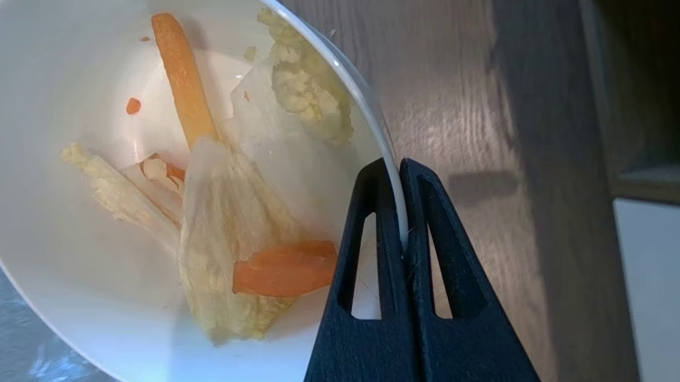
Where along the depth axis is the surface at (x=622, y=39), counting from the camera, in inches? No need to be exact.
Looks like 15in.
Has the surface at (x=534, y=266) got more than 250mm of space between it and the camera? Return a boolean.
true
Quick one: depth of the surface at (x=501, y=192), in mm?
Its depth is about 534mm.
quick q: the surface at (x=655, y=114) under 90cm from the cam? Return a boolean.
true
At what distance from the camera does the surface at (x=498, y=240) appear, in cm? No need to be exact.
Estimated at 54cm.
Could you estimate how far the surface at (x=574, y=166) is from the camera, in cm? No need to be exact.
53cm from the camera.
